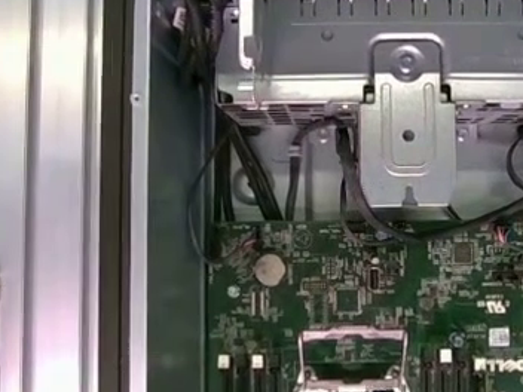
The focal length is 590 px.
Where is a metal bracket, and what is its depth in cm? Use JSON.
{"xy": [406, 118], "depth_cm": 29.9}
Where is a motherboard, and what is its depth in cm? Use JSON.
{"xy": [522, 342], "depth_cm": 37.4}
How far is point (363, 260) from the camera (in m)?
0.377
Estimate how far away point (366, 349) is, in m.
0.374
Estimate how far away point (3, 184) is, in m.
0.401
